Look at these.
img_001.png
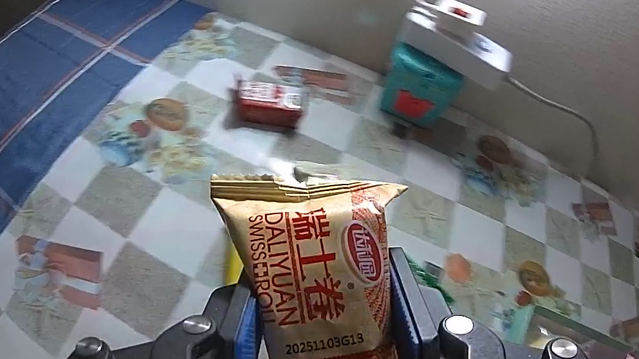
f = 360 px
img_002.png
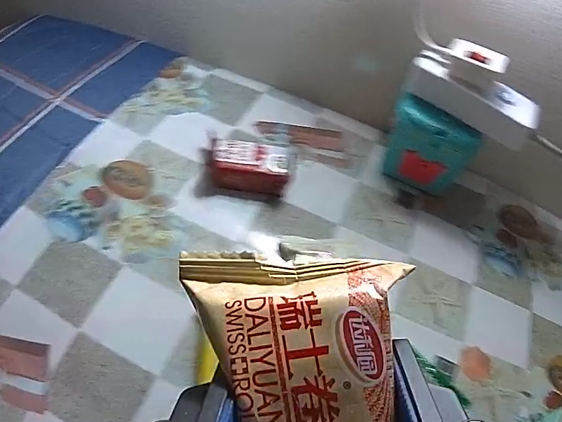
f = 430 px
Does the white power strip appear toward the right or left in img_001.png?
Right.

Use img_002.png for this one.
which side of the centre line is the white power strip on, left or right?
Right.

